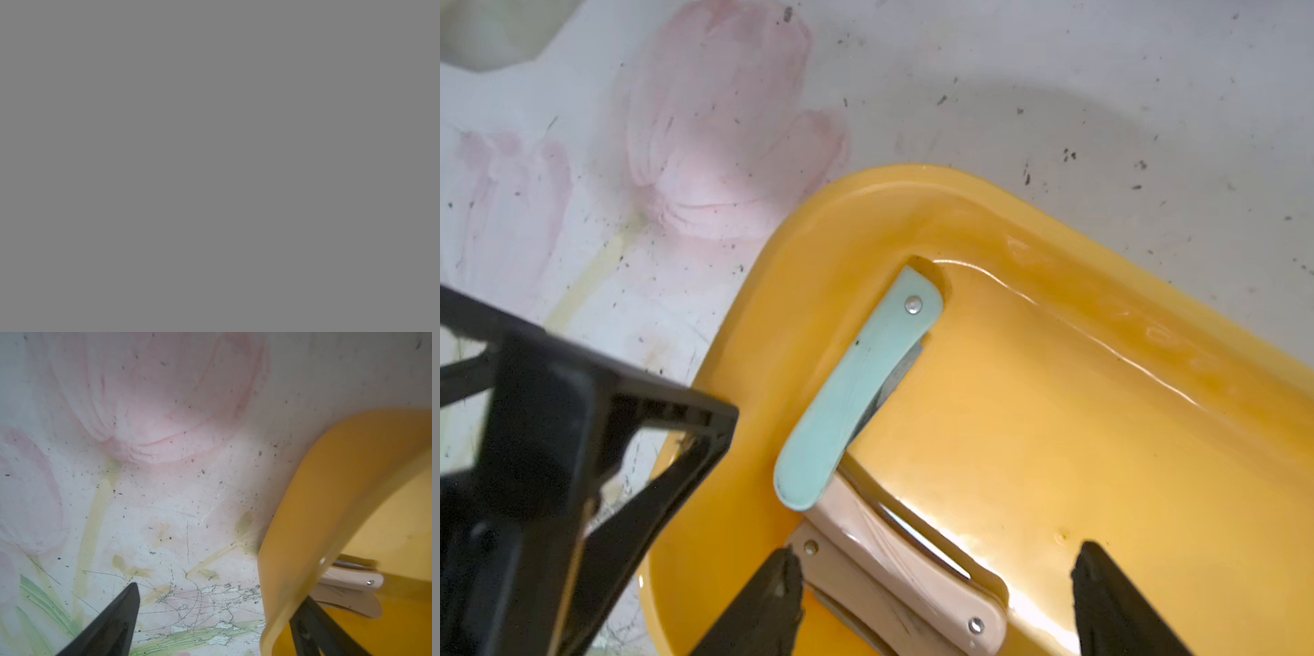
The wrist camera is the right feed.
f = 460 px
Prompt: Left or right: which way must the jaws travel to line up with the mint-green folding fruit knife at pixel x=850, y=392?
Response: left

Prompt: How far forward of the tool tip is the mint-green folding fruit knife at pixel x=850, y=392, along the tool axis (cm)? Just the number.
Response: 8.2

